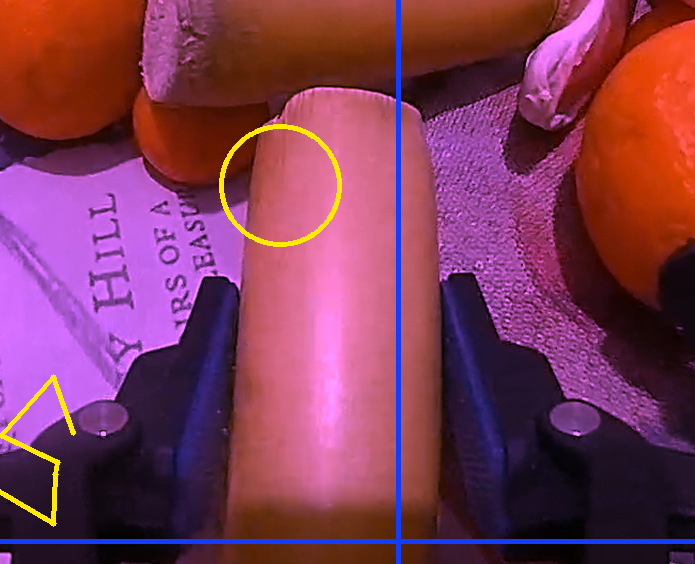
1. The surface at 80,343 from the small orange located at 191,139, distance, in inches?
2.1 in
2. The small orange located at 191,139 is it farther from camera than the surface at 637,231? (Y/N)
Y
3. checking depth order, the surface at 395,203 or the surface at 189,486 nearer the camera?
the surface at 189,486
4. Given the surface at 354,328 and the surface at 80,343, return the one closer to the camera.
the surface at 354,328
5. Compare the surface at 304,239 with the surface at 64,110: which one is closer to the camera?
the surface at 304,239
